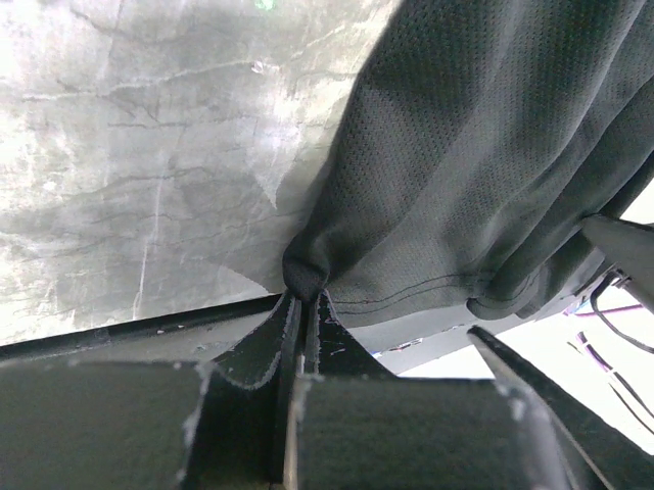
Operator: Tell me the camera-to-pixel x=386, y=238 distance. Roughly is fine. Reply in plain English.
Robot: I'd say 0.14 m.
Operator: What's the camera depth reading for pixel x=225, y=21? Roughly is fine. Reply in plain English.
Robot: Roughly 0.07 m.
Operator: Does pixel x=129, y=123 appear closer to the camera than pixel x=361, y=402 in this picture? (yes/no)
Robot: No
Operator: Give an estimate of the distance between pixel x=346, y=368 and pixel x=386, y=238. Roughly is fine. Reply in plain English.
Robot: 0.07 m or so.
